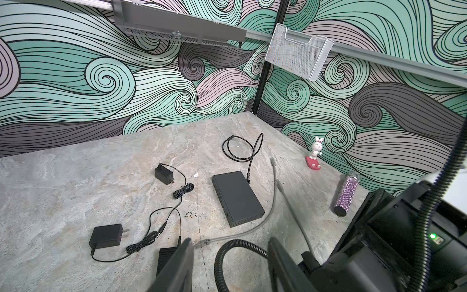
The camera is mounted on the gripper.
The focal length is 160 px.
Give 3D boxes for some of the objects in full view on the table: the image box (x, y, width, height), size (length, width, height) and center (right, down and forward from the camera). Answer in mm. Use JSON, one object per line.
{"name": "black power adapter", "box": [89, 224, 34, 25], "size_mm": [51, 36, 25], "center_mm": [-266, 182, 337]}
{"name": "black cable", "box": [91, 163, 103, 100], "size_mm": [238, 148, 19], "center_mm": [-182, 165, 395]}
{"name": "black power adapter", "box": [155, 164, 19, 21], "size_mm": [57, 25, 35], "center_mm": [-206, 88, 486]}

